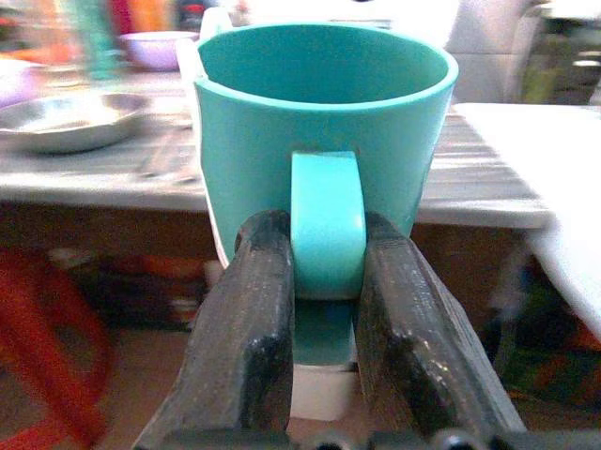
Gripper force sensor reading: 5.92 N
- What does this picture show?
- A dark two-fingered gripper holds a teal mug by its handle in front of a blurry table with a metal dish and other items on it.
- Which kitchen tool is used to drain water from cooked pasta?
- A colander
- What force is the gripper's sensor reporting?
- The gripper's force sensor is reporting 5.92 N.
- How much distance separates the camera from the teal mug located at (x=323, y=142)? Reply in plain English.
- The range from the camera to the teal mug located at (x=323, y=142) is 8.2 cm.
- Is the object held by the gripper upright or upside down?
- Upright
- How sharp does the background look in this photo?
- Blurry and out of focus
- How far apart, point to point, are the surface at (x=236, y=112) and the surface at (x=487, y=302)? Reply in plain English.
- Measured point to point, the surface at (x=236, y=112) and the surface at (x=487, y=302) are 35.3 cm apart.
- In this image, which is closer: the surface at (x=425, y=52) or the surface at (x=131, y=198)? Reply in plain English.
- Weighing the surface at (x=425, y=52) against the surface at (x=131, y=198) for camera distance, the nearer is the surface at (x=425, y=52).
